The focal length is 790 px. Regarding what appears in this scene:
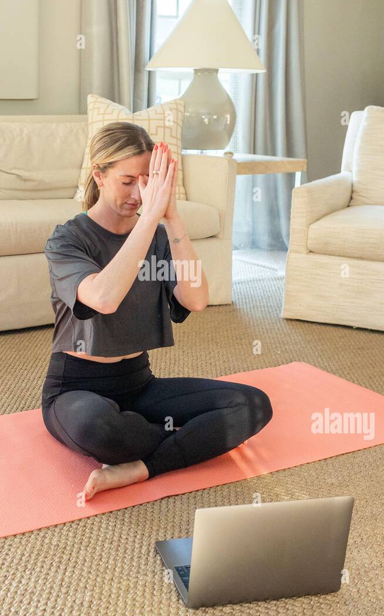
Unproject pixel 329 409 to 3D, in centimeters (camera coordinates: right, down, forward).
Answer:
(40, 29, 231)

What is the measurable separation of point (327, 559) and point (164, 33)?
362 cm

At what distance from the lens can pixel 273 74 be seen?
175 inches

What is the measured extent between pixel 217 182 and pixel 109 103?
1.93 feet

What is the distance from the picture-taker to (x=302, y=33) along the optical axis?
177 inches

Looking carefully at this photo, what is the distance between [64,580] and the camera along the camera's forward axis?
1.45 meters

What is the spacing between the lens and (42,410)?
197 cm

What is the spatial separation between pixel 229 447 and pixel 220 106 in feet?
7.03

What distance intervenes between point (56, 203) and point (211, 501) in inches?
68.5

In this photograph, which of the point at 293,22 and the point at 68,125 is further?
the point at 293,22

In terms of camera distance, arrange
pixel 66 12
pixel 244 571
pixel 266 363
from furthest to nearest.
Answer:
pixel 66 12 → pixel 266 363 → pixel 244 571

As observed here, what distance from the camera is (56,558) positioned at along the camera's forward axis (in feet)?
4.98

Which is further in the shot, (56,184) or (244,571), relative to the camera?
(56,184)

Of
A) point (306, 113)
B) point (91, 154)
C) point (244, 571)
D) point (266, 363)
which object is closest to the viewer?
point (244, 571)

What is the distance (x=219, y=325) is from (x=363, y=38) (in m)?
2.69

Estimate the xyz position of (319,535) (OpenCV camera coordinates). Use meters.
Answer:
(0.22, 0.40, 1.40)

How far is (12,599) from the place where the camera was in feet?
4.53

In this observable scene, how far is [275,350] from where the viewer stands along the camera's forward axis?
2.82 metres

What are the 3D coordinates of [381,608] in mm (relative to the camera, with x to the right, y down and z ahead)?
(338, 536, 1430)

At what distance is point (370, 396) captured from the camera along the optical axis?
243cm

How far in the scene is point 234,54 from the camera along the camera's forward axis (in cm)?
351

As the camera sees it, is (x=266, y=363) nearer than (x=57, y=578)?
No

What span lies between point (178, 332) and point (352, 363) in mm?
660
